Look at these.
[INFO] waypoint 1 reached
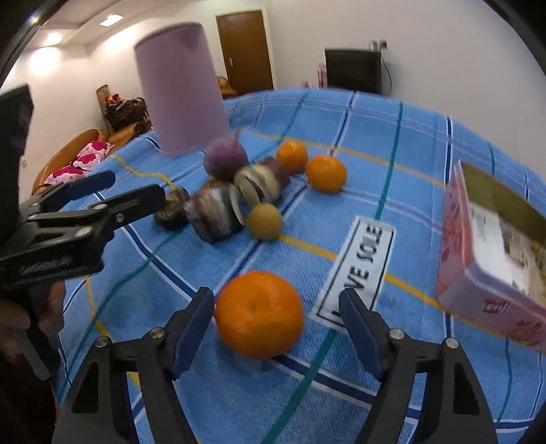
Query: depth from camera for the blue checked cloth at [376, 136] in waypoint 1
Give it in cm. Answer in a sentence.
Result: It's about 24.1 centimetres away.
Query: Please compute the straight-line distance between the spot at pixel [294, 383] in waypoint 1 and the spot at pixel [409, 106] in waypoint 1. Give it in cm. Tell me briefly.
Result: approx 36.2 centimetres
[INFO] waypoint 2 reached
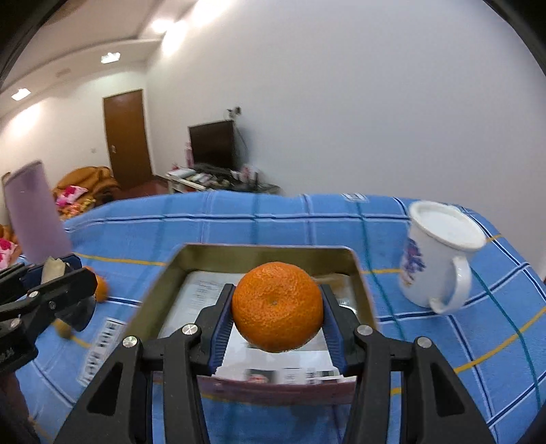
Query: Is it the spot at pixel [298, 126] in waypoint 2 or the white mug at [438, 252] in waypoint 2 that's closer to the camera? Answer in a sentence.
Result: The white mug at [438, 252] in waypoint 2 is nearer the lens.
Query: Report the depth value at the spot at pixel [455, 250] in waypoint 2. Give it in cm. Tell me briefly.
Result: Roughly 14.4 centimetres.
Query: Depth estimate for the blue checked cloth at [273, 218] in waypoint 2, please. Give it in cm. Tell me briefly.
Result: About 29.8 centimetres from the camera.
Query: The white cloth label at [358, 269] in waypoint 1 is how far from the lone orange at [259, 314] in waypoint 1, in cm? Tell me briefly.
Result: 8.1 centimetres
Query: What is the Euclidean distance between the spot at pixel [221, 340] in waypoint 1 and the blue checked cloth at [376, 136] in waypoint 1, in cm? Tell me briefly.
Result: About 29.1 centimetres apart.
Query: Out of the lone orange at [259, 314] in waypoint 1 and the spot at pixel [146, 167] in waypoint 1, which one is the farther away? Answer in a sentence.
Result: The more distant is the spot at pixel [146, 167] in waypoint 1.
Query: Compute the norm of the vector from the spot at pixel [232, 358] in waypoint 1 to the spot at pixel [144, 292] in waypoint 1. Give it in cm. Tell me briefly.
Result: Roughly 9.0 centimetres in a straight line.
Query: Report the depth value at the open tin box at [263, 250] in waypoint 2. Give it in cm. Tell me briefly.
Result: Approximately 24.0 centimetres.
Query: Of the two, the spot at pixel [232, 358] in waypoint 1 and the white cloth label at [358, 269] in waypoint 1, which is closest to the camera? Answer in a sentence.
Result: The spot at pixel [232, 358] in waypoint 1 is nearer.
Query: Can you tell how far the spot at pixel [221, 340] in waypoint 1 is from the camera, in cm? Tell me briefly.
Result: Roughly 11.5 centimetres from the viewpoint.
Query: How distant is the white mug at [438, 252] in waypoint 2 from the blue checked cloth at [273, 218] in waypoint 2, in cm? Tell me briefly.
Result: 21.8 centimetres or so.
